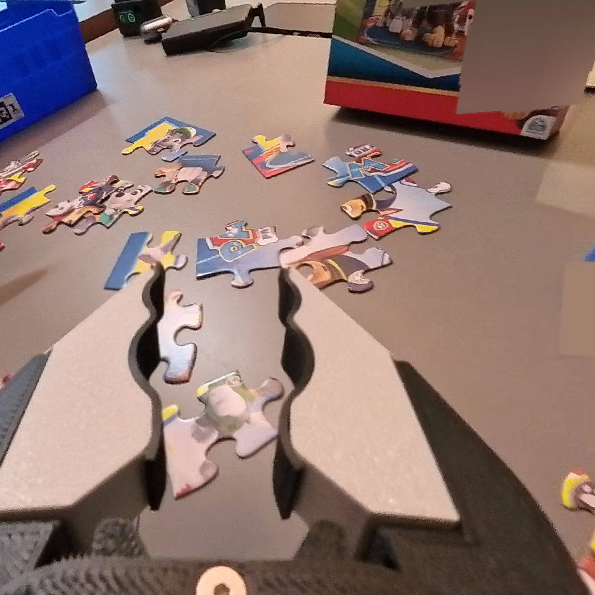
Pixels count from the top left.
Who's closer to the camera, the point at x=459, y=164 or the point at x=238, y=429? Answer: the point at x=238, y=429
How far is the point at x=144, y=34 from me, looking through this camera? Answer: 643 mm
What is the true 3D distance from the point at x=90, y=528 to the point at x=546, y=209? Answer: 308 mm
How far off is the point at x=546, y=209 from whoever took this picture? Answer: 292 mm
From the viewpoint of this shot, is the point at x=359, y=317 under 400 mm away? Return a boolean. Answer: true
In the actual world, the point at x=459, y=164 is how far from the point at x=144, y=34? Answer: 575 mm
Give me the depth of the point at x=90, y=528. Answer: 59 mm
